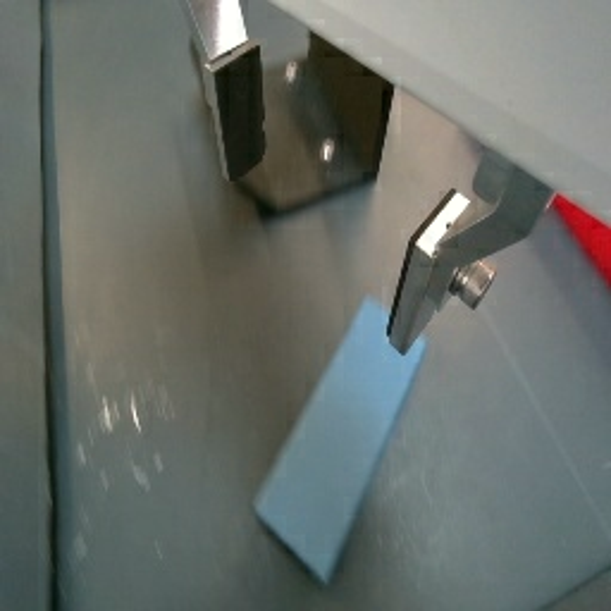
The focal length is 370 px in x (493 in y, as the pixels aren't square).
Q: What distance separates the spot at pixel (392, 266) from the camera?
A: 24.2 centimeters
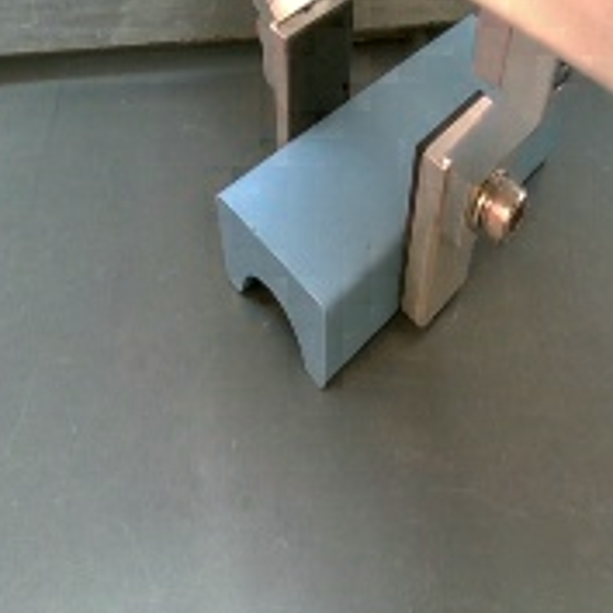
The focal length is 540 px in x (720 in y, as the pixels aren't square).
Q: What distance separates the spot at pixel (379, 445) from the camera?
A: 12.2 centimeters
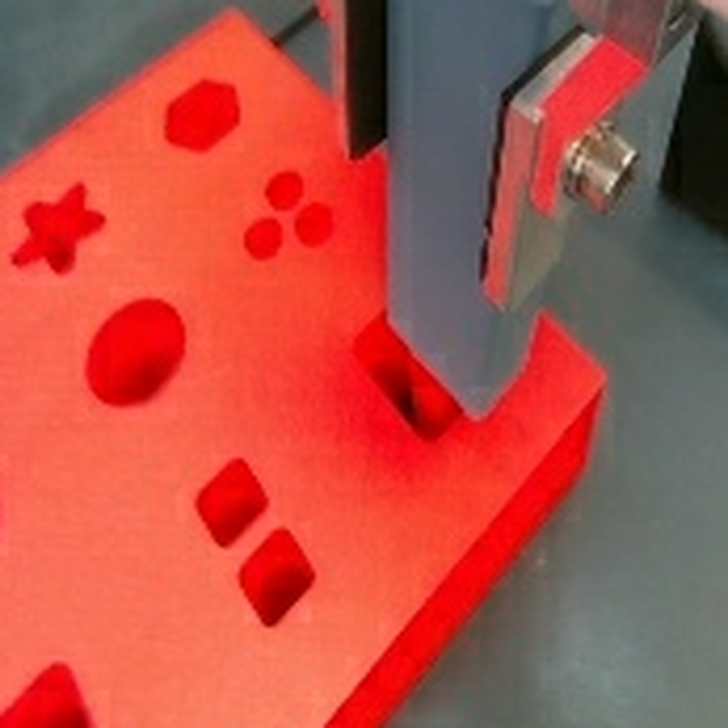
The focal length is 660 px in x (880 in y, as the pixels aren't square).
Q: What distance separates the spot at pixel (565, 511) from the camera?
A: 24.9 centimeters
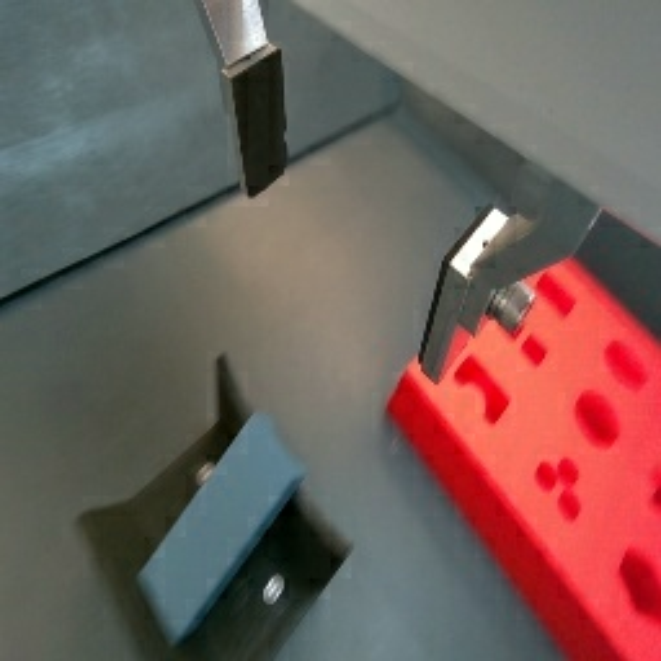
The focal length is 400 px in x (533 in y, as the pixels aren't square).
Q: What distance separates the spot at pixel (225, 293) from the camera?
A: 37.4 centimeters
